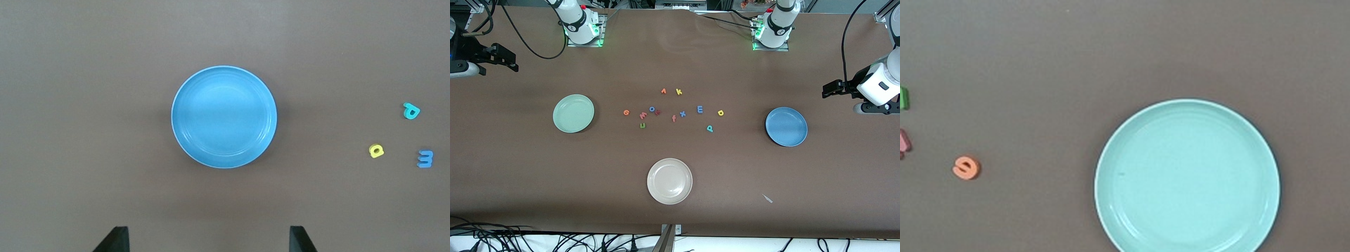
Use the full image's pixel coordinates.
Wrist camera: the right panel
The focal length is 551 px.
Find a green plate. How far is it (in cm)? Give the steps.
Position in the image: (1187, 189)
Edges: (1095, 189), (1279, 189)
Apparent size = 1279 - 1095 = 184 px
Actual size ≈ 20.0 cm
Depth = focal length · actual size / apparent size = 551 · 20.0 / 184 = 59.9 cm
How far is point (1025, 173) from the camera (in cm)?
61.8
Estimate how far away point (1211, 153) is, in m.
0.600
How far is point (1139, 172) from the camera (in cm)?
60.8
